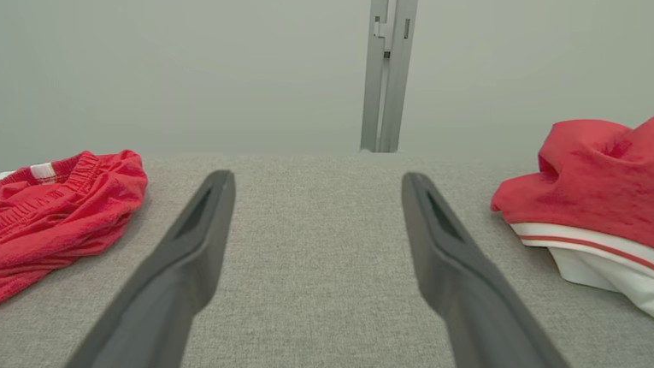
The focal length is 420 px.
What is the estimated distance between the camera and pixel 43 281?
29.8 centimetres

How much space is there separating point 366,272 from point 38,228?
24.7 cm

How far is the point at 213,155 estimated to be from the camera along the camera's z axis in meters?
0.522

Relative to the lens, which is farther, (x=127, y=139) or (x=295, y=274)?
(x=127, y=139)

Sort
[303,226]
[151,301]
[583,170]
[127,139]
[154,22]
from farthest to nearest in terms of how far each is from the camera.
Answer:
[127,139]
[154,22]
[303,226]
[583,170]
[151,301]

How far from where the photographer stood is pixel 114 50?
0.736 m

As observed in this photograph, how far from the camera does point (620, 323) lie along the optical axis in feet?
0.960

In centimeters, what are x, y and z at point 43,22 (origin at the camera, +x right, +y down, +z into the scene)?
(-51.0, -29.0, 70.0)

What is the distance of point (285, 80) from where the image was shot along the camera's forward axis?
2.600ft

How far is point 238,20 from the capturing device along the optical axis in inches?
28.87

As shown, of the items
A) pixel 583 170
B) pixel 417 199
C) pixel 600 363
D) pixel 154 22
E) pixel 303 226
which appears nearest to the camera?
pixel 417 199

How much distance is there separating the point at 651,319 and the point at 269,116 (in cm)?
66.5

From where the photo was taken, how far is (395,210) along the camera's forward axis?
0.400 metres

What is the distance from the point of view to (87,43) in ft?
2.377

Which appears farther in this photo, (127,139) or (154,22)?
(127,139)

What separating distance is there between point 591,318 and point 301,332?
19.8 centimetres

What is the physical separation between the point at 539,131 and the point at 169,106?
75.1 centimetres

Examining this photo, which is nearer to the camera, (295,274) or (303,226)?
(295,274)

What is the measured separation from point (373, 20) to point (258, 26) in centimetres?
21.0

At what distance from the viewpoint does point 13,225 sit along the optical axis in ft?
0.959

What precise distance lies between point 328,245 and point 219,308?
104 millimetres

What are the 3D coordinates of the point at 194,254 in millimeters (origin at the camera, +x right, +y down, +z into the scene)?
(-25, 13, 79)

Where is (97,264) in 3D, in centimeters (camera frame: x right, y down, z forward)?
(-17.8, 6.2, 31.6)
